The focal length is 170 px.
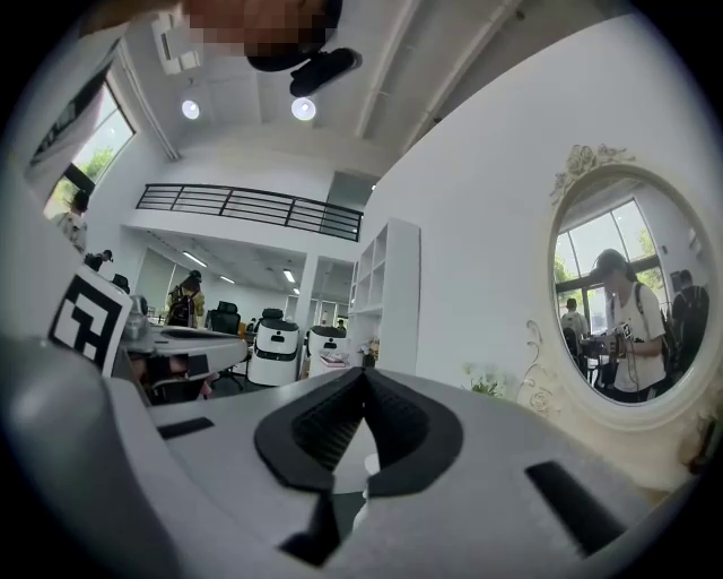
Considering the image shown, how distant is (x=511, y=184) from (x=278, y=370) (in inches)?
100.00

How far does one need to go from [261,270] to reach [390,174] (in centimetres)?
391.7

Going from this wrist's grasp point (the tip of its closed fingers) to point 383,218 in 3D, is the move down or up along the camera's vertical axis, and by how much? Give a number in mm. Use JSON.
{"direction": "up", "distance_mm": 918}

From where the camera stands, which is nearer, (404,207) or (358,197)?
(404,207)

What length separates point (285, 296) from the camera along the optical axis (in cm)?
540.4

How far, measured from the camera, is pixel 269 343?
5.923 ft

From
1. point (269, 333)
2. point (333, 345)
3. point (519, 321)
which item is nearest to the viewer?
point (519, 321)

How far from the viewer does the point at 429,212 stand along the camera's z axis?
1.088 m

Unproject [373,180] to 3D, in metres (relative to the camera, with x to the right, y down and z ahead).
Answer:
(0.244, -2.764, 4.069)

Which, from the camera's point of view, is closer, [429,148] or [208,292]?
[429,148]

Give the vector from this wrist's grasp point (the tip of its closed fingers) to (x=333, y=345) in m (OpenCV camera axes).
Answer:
(-0.380, 0.715, 1.992)

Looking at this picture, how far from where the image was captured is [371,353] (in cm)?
139.3

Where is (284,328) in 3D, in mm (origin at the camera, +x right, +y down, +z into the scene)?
(-1000, 538, 1986)

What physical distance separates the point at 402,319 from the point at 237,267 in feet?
16.165

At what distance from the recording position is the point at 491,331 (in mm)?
526

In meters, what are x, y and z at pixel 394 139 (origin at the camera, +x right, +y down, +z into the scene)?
(0.805, -3.820, 3.632)

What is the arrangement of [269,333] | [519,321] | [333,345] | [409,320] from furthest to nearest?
[333,345] > [269,333] > [409,320] > [519,321]

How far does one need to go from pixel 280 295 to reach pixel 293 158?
162.52 inches

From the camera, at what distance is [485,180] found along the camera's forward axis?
24.59 inches

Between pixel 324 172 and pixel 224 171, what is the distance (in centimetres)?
245.5

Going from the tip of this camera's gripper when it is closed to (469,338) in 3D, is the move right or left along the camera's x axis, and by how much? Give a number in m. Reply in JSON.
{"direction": "right", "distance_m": 0.444}

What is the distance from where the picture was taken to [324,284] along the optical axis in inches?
186.95

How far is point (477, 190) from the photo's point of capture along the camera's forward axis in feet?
2.221

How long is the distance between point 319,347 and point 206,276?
527.5cm

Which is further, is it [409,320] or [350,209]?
[350,209]

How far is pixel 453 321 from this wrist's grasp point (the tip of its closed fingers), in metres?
0.770

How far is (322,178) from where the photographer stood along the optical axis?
3.639m
